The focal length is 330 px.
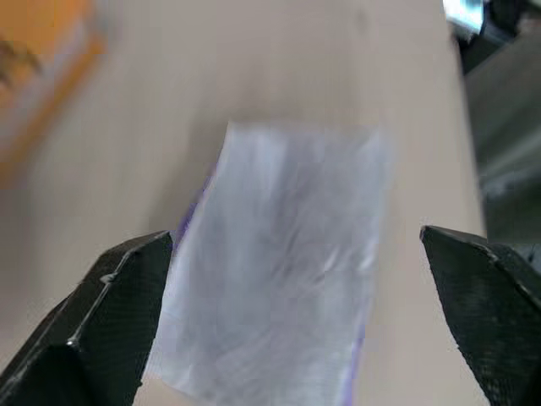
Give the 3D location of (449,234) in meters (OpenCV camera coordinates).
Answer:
(0.048, 0.008, 0.086)

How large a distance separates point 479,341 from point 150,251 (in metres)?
0.080

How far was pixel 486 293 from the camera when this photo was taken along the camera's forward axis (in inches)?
2.81

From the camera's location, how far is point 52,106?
17.4 cm

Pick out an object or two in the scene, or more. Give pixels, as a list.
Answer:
- pale tissue packet [282,261]

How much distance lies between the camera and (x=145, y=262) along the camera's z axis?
0.081 m

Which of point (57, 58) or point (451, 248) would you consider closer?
point (451, 248)

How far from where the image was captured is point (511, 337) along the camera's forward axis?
0.064m

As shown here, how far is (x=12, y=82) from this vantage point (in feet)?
0.517

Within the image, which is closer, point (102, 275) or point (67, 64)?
point (102, 275)

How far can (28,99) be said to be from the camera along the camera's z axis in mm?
161

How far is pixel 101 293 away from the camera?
6.3 centimetres

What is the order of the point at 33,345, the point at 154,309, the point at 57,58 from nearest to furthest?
the point at 33,345, the point at 154,309, the point at 57,58

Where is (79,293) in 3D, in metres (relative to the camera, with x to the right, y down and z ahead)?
(-0.036, 0.017, 0.063)

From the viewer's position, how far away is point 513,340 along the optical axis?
2.52 inches

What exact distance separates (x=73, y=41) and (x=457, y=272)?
0.675 feet

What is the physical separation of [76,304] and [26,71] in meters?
0.155

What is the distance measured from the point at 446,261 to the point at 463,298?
0.011 meters
